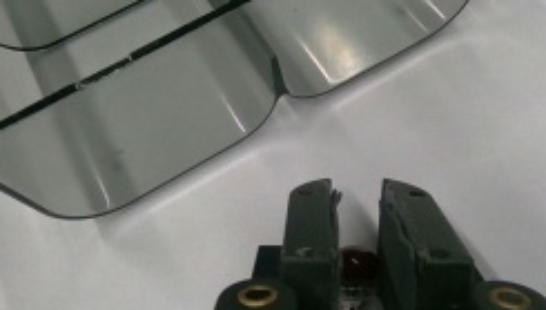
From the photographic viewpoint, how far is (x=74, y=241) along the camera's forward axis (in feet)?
0.401

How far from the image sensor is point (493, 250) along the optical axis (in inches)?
4.14

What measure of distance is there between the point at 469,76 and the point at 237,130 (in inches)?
2.47

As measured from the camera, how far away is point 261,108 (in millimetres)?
120

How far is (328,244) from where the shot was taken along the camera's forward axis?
72 mm

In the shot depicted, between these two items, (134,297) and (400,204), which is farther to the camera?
(134,297)

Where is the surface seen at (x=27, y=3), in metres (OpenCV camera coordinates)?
(-0.065, -0.040, 0.136)

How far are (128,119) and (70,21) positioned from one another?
66mm

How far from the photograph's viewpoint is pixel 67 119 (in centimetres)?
8.9

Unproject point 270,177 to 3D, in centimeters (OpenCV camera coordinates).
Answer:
(0.0, 0.6, 12.2)

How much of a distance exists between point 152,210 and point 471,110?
0.278ft

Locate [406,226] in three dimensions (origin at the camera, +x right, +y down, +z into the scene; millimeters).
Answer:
(21, 11, 75)

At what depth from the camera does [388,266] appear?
0.080 meters

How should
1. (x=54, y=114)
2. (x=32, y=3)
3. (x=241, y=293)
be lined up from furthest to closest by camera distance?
(x=32, y=3) → (x=54, y=114) → (x=241, y=293)

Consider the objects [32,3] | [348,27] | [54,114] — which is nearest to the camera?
[54,114]

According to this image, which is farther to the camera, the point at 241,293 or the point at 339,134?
the point at 339,134

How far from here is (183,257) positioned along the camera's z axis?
0.116m

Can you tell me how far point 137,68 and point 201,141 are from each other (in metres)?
0.033

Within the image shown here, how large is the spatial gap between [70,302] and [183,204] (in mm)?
35

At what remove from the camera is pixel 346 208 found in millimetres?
115

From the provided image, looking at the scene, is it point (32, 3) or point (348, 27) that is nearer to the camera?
point (348, 27)

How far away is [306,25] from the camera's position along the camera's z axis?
10.3 cm
